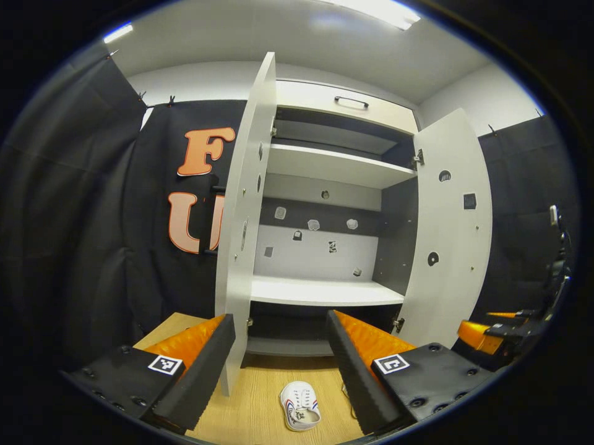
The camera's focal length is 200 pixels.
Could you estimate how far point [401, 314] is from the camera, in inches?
20.0 inches, roughly.
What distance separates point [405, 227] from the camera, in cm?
It's about 63.9 centimetres away.
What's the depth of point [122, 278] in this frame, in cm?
65.3 centimetres or so.
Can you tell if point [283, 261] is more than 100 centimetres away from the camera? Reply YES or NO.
NO
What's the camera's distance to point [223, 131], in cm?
I'd say 89.0 centimetres.
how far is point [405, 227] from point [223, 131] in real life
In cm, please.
Best guess: 98.9 centimetres.
